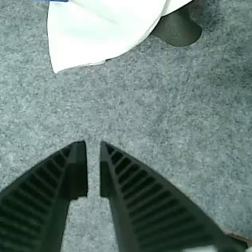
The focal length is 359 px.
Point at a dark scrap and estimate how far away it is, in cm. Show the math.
Pixel: (176, 30)
Opposite edges: (160, 39), (194, 21)
Size in pixels = √((194 - 160)² + (39 - 21)²) = 38 px
True size ≈ 2.1 cm
Depth = focal length × true size / size in pixels = 359 × 2.1 / 38 = 19.8 cm
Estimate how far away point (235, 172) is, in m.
0.230
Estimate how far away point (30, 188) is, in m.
0.104
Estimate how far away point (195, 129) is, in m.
0.237
